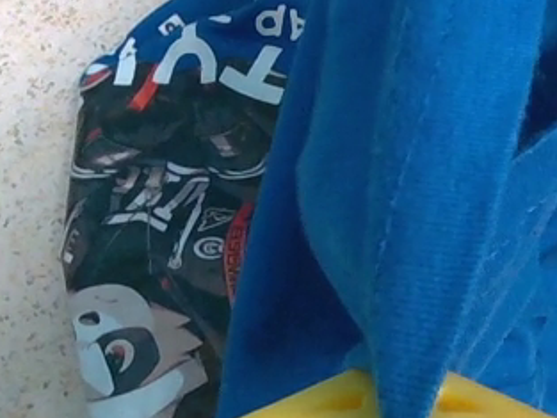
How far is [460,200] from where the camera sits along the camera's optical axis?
0.236 ft

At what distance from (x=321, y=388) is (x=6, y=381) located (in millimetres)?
233

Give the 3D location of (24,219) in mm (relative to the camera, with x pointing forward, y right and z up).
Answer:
(316, -107, -4)

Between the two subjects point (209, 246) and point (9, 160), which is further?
point (9, 160)

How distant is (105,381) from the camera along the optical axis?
23.6 centimetres

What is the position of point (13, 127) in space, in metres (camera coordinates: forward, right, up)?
(0.338, -0.120, 0.038)

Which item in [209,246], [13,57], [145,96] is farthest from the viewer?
[13,57]

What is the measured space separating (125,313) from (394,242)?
0.615ft

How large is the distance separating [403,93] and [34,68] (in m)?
0.311

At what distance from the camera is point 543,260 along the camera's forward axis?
0.252 m

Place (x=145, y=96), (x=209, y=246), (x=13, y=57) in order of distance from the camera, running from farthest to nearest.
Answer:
(x=13, y=57) → (x=145, y=96) → (x=209, y=246)

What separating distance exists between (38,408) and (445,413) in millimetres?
236

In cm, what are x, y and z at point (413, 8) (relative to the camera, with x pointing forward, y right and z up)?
(7.4, 1.5, 2.2)

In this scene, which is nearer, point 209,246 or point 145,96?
point 209,246

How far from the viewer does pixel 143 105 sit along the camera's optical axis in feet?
0.993

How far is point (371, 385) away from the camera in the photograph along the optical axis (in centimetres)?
8.5

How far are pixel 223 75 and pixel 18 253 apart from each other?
113mm

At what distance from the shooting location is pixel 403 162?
7.3 cm

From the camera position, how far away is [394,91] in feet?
0.246

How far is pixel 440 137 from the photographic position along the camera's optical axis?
72 millimetres

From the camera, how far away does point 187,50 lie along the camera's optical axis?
30.6 centimetres
